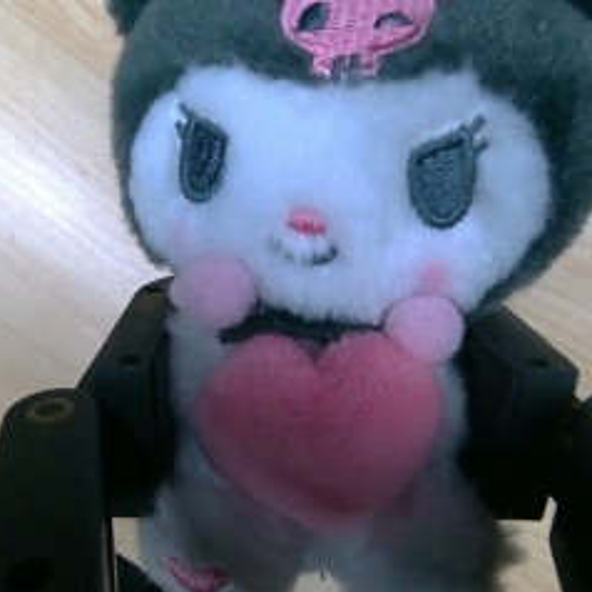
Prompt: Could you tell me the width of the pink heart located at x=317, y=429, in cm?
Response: About 3.0 cm, judging by the image.

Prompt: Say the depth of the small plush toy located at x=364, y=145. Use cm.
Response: The depth is 6.7 cm.

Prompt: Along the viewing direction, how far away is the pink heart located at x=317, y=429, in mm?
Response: Looks like 72 mm.

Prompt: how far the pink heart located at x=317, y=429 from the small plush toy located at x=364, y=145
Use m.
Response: Around 0.037 m.

